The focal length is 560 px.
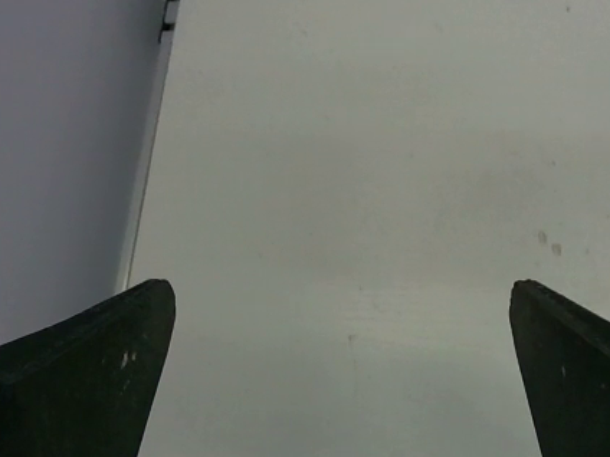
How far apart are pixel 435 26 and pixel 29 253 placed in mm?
329

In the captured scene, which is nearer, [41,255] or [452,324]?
[452,324]

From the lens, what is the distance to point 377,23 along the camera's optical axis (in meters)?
0.413

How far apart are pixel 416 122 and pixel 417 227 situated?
0.075 meters

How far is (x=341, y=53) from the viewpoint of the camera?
0.418m

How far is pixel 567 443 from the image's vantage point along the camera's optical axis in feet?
0.345

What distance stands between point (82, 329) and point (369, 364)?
272 millimetres

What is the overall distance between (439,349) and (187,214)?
0.692ft

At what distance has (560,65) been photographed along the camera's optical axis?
35.8 centimetres

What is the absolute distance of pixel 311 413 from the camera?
36.6cm

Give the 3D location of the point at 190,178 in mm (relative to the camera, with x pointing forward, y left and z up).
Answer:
(440, 86, 38)

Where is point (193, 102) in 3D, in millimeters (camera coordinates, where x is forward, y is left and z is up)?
(456, 87, 100)

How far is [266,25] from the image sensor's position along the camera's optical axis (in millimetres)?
447

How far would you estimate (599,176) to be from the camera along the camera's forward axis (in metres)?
0.334

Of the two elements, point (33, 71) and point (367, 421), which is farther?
point (33, 71)

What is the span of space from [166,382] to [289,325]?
0.101 m

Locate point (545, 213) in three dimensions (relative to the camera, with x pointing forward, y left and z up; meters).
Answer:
(0.341, -0.152, 0.010)

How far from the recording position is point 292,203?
15.94 inches

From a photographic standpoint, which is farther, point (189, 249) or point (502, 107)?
point (189, 249)

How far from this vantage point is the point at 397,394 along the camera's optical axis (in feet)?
1.146

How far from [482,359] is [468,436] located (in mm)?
46

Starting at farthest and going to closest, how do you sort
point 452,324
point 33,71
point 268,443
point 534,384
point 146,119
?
point 146,119
point 33,71
point 268,443
point 452,324
point 534,384

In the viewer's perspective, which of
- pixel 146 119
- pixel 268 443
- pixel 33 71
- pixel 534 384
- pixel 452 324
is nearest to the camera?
pixel 534 384
